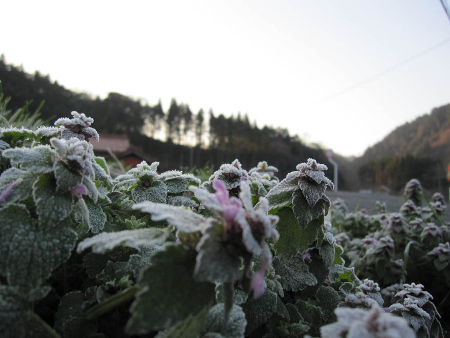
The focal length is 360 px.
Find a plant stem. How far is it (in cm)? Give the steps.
Location: (111, 303)
Opposite edges: (85, 317), (138, 288)
Apparent span = √((138 − 85)² + (317 − 288)²) = 60 px
Real span ≈ 1.3 cm
Depth = focal length × real span ÷ apparent span = 360 × 1.3 ÷ 60 = 7.8 cm
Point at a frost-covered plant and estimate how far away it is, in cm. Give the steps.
Location: (156, 185)
Opposite edges: (114, 179), (198, 184)
Apparent span = √((198 − 114)² + (184 − 179)²) = 84 px
Real span ≈ 3.1 cm
Depth = focal length × real span ÷ apparent span = 360 × 3.1 ÷ 84 = 13.3 cm
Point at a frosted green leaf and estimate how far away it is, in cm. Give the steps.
Location: (125, 239)
Opposite edges: (78, 245), (169, 233)
Apparent span = √((169 − 78)² + (245 − 233)²) = 92 px
Real span ≈ 1.8 cm
Depth = focal length × real span ÷ apparent span = 360 × 1.8 ÷ 92 = 7.0 cm
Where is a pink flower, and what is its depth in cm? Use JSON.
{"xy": [226, 203], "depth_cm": 7.5}
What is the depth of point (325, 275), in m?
0.129
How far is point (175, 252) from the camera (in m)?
0.071
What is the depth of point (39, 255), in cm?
7.4
